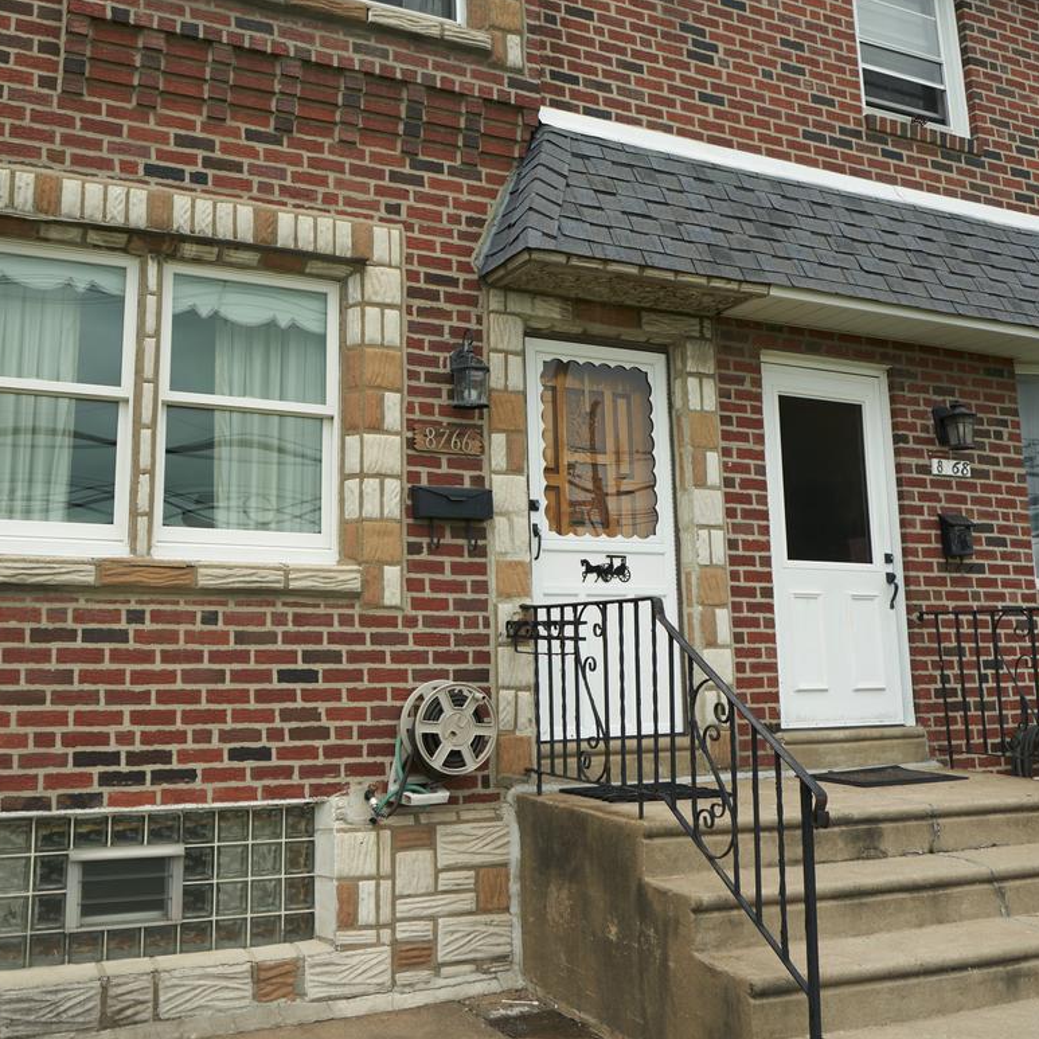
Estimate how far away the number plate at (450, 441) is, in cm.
529.2
